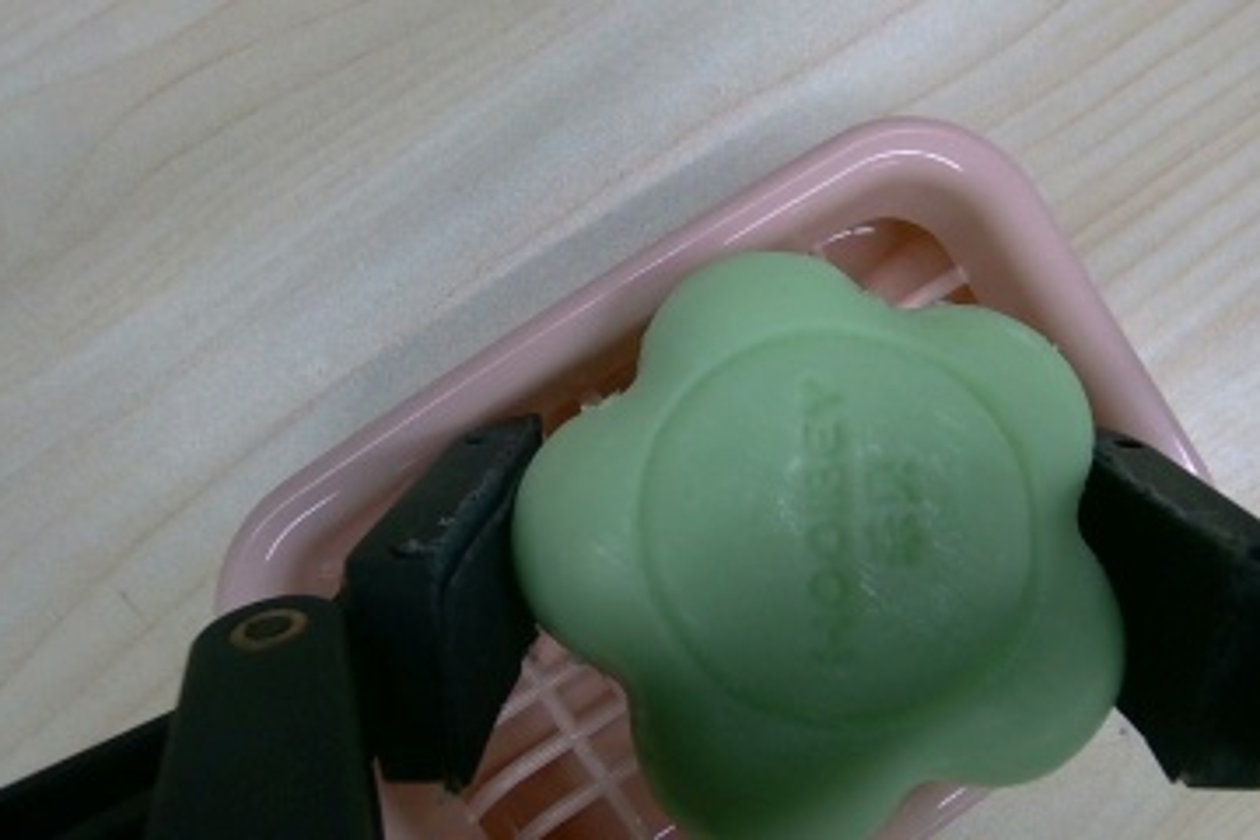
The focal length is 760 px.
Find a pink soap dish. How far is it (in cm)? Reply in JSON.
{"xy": [908, 201], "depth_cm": 10.7}
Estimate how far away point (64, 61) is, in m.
0.122
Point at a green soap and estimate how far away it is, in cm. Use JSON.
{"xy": [803, 554], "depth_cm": 6.9}
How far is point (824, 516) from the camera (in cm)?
6.9
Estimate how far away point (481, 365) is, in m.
0.096
